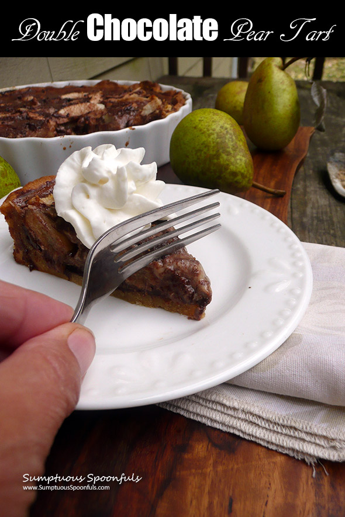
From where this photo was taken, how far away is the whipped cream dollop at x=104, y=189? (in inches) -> 13.8
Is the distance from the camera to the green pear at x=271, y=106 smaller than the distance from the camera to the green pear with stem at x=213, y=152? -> no
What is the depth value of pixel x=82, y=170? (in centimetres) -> 35.5
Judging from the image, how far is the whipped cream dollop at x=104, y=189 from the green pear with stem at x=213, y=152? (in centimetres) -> 13.1
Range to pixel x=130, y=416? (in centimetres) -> 28.8
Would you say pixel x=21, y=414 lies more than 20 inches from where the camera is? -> no
